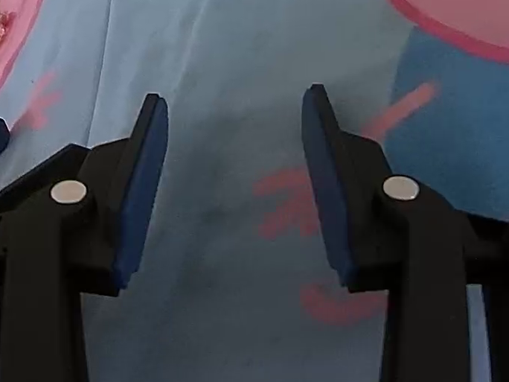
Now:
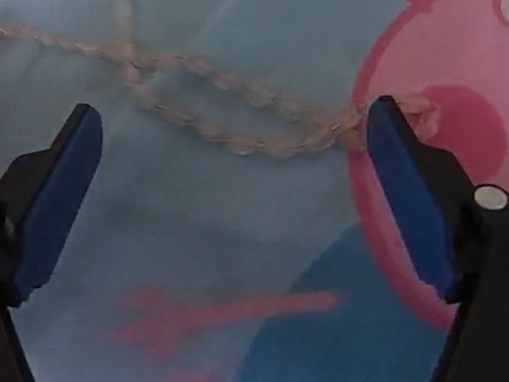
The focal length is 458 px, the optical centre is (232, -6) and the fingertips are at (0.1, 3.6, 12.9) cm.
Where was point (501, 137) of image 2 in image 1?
out of view
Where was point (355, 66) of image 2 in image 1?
out of view
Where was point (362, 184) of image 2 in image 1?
[402, 0]
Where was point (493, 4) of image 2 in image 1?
out of view
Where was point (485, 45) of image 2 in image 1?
out of view
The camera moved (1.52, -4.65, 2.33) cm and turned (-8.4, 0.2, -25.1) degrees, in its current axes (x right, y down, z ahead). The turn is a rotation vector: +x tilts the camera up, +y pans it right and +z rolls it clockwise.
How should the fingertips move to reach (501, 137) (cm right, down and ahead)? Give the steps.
Same point in image 1: out of view, so can't triangulate
Depth ≈ 11.1 cm
Right of the camera ≈ 7.8 cm
Down from the camera ≈ 4.1 cm
Offset = (right, down, depth) - fingertips = (7.8, 4.1, 11.1) - (0.1, 3.6, 12.9) = (7.7, 0.5, -1.8) cm
Between the fingers? no
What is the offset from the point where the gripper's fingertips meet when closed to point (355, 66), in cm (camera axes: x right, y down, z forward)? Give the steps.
Same point in image 1: out of view, so can't triangulate
Depth ≈ 13.9 cm
Right of the camera ≈ 3.9 cm
Down from the camera ≈ 2.3 cm
Offset = (right, down, depth) - fingertips = (3.9, 2.3, 13.9) - (0.1, 3.6, 12.9) = (3.8, -1.3, 1.0) cm
Between the fingers? maybe
